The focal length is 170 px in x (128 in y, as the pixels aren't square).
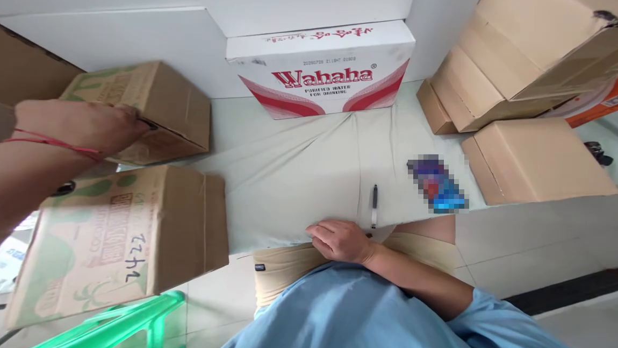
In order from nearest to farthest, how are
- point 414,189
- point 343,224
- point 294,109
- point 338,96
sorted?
point 343,224
point 414,189
point 338,96
point 294,109

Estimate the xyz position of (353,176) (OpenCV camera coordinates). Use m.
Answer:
(0.104, 0.009, 0.384)

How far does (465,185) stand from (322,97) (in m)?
0.427

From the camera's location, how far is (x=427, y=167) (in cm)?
34.6

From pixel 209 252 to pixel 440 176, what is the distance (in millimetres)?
494

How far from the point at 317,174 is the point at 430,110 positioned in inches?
14.22

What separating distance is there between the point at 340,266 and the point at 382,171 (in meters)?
0.288

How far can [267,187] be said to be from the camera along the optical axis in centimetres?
42.0

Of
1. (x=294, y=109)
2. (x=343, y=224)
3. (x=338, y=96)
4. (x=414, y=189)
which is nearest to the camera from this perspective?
(x=343, y=224)

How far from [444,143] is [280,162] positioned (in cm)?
41.5

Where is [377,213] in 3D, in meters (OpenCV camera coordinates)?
(0.146, 0.112, 0.339)

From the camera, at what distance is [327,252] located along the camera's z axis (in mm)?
305

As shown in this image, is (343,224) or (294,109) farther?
(294,109)

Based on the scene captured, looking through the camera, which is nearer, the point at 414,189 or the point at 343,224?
the point at 343,224

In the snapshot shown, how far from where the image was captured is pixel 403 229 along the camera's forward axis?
437 millimetres

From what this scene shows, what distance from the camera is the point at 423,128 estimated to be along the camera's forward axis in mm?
391

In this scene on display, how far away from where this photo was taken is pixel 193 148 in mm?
439

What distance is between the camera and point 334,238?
28.5 centimetres

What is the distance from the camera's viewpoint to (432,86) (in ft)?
1.168

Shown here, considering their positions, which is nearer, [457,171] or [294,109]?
[457,171]

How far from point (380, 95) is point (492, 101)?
0.802 feet

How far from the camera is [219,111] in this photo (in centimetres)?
55.3

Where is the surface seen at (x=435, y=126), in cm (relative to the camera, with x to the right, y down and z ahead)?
(31.6, -15.9, 36.5)
